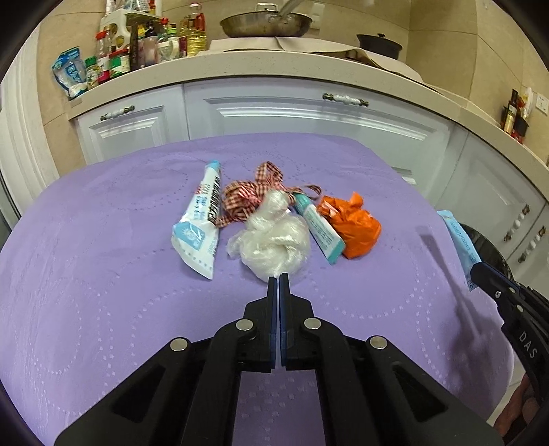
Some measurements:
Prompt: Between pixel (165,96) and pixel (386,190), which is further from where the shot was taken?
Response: Of pixel (386,190) and pixel (165,96), the more distant from the viewpoint is pixel (165,96).

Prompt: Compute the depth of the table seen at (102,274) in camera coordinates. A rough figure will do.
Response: The table seen at (102,274) sits 143 millimeters from the camera.

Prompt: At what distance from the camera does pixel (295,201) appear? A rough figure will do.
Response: Pixel (295,201) sits 207 millimeters from the camera.

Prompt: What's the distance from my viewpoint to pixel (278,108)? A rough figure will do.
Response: Looking through the camera, pixel (278,108) is about 451 millimeters away.

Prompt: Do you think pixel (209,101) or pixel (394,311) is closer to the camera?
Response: Out of pixel (209,101) and pixel (394,311), closest to the camera is pixel (394,311).

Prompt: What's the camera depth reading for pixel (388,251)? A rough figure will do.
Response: Measured from the camera, pixel (388,251) is 181 millimeters away.

